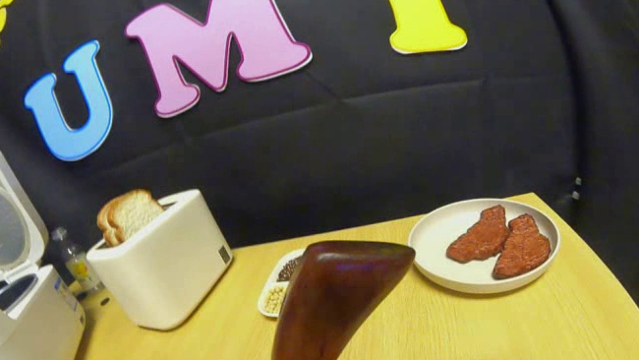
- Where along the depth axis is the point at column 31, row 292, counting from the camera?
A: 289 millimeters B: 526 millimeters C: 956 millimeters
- A
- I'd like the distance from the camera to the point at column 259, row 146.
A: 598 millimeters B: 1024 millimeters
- A
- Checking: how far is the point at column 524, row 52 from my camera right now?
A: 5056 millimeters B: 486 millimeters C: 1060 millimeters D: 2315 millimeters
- B
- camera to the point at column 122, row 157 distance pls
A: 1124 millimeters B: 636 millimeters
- B
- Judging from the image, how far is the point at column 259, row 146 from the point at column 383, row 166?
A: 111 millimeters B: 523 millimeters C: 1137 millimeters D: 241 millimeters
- D
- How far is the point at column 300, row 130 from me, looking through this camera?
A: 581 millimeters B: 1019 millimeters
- A
